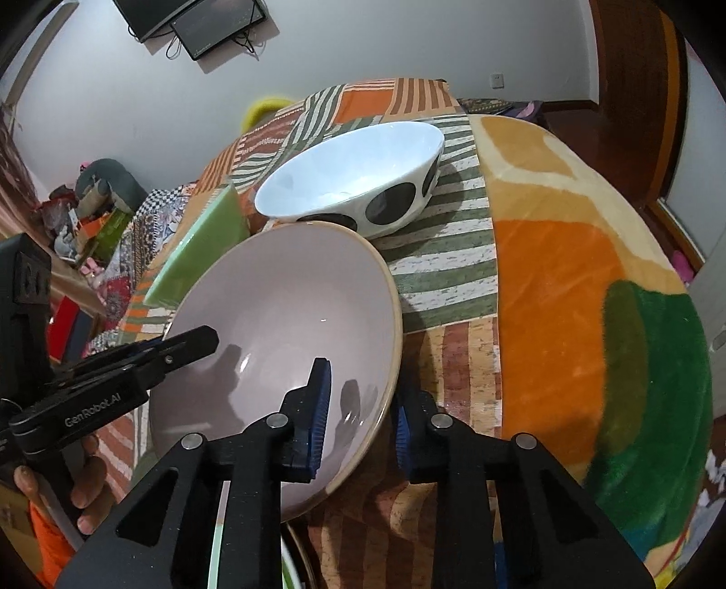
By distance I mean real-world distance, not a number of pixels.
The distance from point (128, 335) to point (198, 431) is 32.5 centimetres.
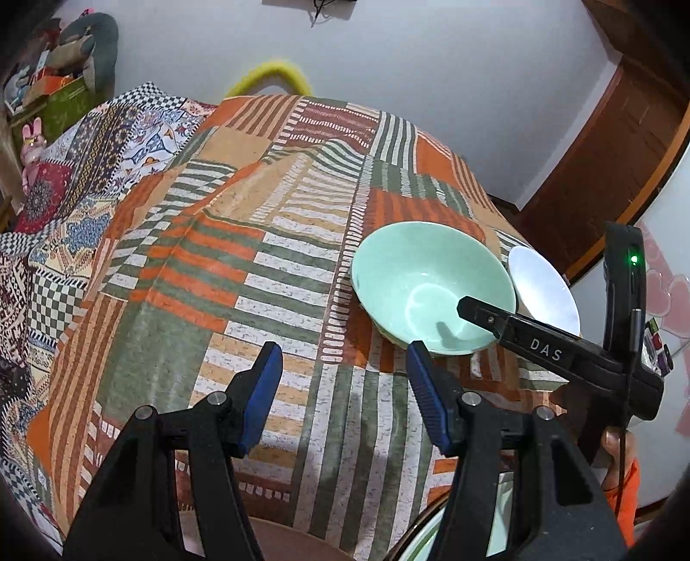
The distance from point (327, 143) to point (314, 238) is 24.9 centimetres.
